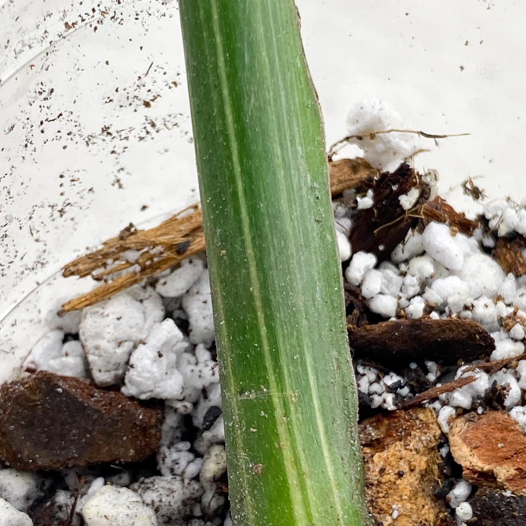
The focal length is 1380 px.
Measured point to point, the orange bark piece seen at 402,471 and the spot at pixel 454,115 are 2.2 in apart.
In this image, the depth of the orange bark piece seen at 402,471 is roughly 6.2 in.
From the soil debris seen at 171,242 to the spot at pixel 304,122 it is 1.5 in.
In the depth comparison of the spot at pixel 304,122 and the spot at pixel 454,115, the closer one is the spot at pixel 304,122.
